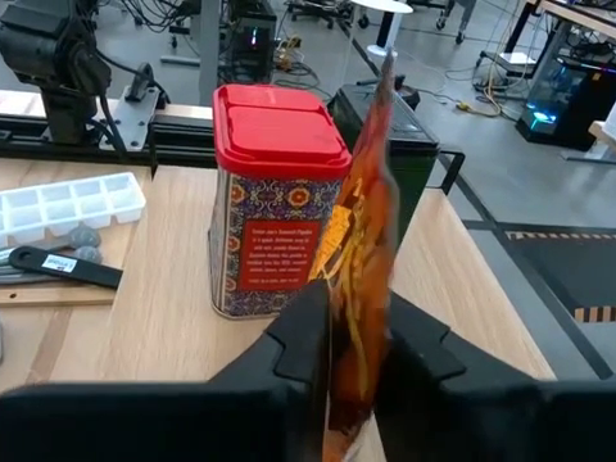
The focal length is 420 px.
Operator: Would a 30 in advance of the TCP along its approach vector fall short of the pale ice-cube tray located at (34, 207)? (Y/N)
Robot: N
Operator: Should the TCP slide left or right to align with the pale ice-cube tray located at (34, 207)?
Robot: left
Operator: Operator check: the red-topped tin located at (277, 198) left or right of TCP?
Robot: left
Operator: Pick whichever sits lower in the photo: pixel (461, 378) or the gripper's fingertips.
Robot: pixel (461, 378)
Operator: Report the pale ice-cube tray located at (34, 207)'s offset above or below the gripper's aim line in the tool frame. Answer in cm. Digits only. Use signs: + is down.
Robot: 6.5
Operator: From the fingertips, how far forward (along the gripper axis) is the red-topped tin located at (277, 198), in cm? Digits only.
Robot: 4.3
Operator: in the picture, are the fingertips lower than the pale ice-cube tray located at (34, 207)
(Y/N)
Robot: Y
